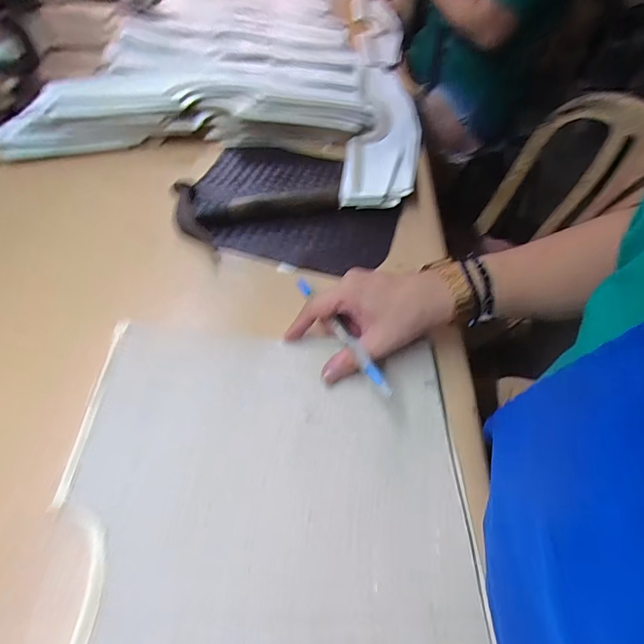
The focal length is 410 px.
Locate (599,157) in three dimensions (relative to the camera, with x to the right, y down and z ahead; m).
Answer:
(0.557, -0.330, 0.815)

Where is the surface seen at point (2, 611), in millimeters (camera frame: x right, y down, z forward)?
(-195, 176, 248)

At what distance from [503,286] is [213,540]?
0.30 m

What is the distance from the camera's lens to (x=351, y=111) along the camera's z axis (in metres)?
0.61

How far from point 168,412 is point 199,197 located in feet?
0.95

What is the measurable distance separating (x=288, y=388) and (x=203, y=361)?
82 millimetres

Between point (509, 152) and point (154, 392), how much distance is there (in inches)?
42.44

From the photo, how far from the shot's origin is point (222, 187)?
535mm

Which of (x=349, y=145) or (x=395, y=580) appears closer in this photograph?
(x=395, y=580)

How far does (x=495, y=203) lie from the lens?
1.06 m

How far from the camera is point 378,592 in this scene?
0.26m

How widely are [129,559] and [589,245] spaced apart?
416 millimetres

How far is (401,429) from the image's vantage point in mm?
329

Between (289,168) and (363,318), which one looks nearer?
(363,318)

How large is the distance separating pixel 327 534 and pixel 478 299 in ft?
0.72

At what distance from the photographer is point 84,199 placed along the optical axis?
0.55 metres

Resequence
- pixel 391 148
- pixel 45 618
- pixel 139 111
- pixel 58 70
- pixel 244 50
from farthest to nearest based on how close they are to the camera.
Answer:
pixel 244 50 > pixel 58 70 > pixel 391 148 > pixel 139 111 > pixel 45 618

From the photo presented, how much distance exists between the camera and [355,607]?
0.852 feet

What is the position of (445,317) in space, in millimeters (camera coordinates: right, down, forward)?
(105, -4, 343)

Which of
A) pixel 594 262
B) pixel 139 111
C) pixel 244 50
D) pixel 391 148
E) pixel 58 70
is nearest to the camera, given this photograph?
pixel 594 262

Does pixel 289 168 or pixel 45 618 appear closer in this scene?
pixel 45 618

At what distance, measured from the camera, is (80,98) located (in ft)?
1.78

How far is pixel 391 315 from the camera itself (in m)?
0.34
